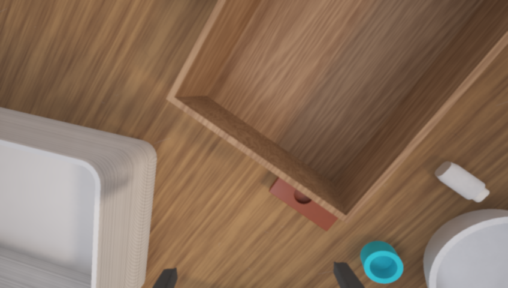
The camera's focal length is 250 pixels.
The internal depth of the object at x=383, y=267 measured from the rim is 1 centimetre.
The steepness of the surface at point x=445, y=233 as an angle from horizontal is 75°.
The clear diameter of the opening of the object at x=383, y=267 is 2 centimetres.
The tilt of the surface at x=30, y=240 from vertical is 90°.
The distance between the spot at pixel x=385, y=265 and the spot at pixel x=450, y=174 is 10 centimetres.
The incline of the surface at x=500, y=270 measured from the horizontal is 0°.
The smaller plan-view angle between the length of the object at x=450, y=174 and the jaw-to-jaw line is 36°.
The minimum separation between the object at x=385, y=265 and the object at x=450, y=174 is 7 centimetres.
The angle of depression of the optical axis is 75°.
